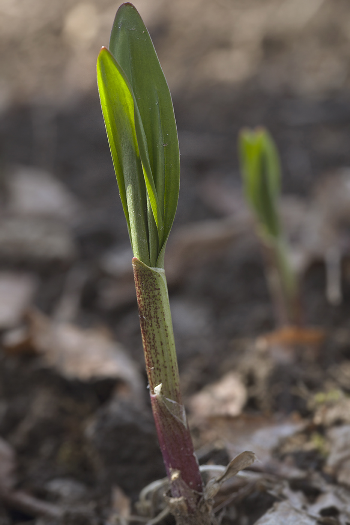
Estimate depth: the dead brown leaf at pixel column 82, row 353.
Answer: roughly 27.1cm
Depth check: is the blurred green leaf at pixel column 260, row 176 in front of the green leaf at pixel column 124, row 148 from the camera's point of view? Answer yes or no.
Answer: no
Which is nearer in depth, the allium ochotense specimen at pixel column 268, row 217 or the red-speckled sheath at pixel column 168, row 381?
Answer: the red-speckled sheath
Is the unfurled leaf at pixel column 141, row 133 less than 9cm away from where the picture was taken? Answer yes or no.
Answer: no
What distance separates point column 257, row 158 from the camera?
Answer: roughly 25.6cm
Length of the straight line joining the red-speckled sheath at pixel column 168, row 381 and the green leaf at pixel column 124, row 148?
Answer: roughly 6.1cm
